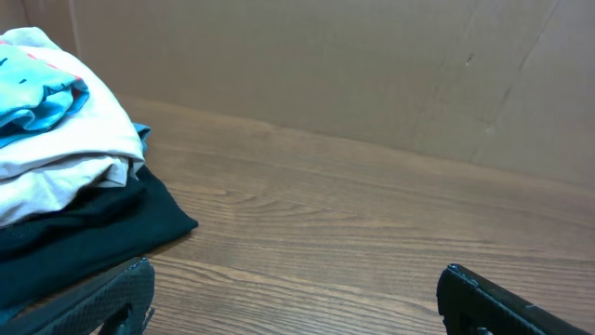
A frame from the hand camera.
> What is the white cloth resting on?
Dark fabric
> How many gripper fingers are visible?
Two gripper fingers are visible.
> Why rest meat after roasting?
So it keeps its juices
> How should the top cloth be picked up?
Pinch a raised fold and lift gently
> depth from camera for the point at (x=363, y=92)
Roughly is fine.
58 cm.
